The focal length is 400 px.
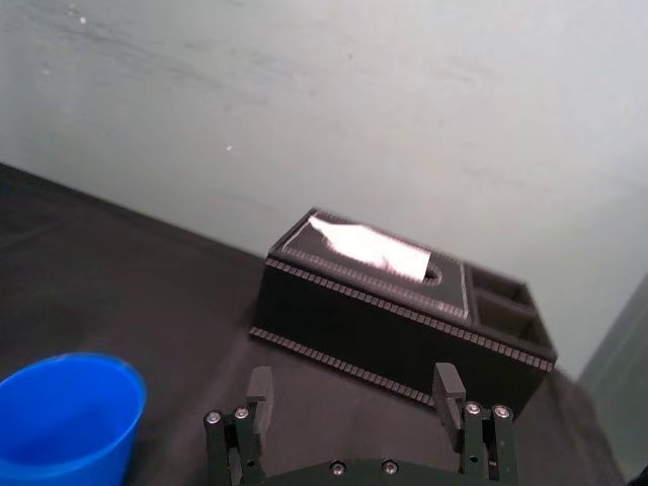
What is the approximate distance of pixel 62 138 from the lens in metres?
0.825

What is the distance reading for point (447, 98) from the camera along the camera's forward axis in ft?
2.033

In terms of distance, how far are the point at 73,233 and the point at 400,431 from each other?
398 mm

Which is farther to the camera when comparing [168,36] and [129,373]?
[168,36]

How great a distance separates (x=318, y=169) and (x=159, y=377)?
48.8 cm

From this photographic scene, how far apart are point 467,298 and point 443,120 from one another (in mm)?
384

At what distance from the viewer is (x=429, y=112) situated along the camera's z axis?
2.077 feet

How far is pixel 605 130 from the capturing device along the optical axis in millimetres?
585

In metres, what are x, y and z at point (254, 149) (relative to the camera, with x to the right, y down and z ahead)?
(-0.134, -0.183, 0.730)

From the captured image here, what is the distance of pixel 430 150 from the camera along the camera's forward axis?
0.654 metres

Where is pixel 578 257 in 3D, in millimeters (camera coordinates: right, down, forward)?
(421, 14, 664)

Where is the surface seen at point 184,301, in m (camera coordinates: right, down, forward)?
(-0.140, 0.051, 0.390)

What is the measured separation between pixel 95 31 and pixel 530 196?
32.25 inches

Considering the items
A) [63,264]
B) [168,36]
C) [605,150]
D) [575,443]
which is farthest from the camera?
[168,36]

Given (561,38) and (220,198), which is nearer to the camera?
(561,38)

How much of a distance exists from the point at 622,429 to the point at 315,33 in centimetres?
91.8

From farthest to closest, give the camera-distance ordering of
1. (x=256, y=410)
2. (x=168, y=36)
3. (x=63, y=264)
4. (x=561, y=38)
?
(x=168, y=36) → (x=561, y=38) → (x=63, y=264) → (x=256, y=410)

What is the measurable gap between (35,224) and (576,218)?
75.4 centimetres

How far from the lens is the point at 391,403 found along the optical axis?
344 millimetres

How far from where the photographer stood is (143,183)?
2.682ft

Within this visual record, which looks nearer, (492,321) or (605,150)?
(492,321)

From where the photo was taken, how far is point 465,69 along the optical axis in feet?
1.966

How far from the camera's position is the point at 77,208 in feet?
1.604
